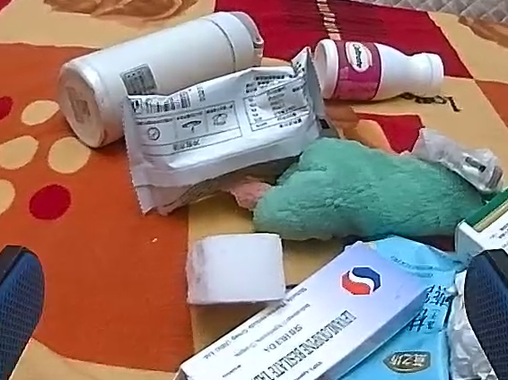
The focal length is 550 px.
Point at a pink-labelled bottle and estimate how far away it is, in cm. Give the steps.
Pixel: (375, 73)
Edge pixels: (373, 42), (374, 101)
Size in pixels = √((374 − 373)² + (101 − 42)²) = 59 px
Physical size ≈ 4.9 cm
Depth = focal length × physical size / size in pixels = 550 × 4.9 / 59 = 45.7 cm
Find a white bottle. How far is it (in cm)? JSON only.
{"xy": [155, 73], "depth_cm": 38.4}
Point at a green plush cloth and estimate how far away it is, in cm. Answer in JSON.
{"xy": [353, 194], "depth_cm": 29.0}
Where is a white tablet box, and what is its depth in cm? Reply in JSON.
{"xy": [299, 341], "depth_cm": 21.8}
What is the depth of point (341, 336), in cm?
21.7
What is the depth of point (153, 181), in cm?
31.5
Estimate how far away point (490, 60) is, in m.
0.560
